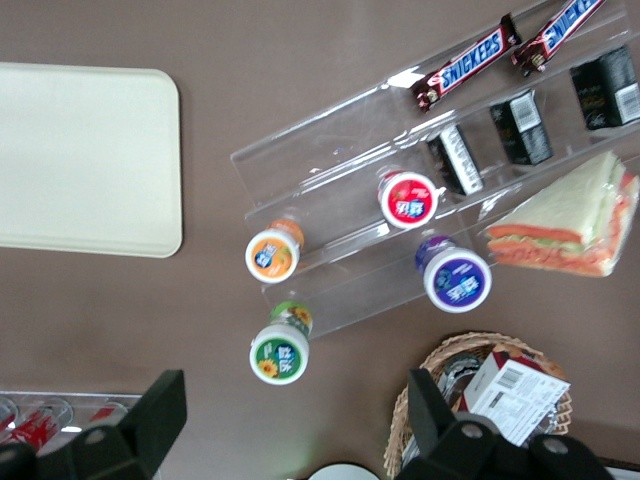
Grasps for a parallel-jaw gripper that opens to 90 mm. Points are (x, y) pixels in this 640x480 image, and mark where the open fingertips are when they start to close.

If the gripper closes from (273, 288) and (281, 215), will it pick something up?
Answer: No

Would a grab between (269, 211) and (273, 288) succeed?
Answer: No

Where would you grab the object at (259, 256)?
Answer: [[239, 252], [316, 253]]

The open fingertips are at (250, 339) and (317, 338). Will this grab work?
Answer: Yes

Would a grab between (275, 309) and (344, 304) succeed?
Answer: No

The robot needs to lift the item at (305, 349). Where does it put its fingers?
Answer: [[248, 330], [319, 354]]

